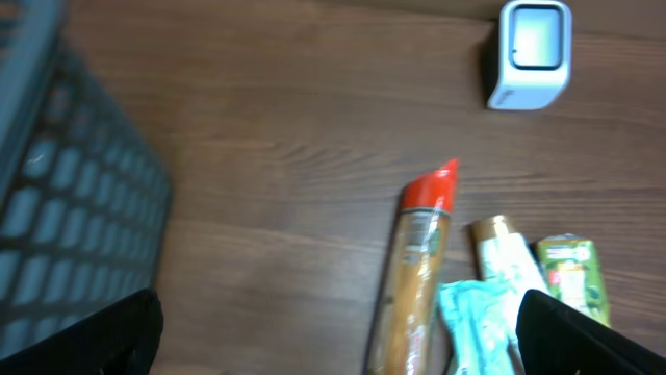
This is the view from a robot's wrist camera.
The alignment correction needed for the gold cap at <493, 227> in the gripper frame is 18.7 cm right and 14.4 cm down.
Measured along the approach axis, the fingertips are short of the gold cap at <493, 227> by 26.6 cm.
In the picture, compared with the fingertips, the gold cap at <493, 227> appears higher.
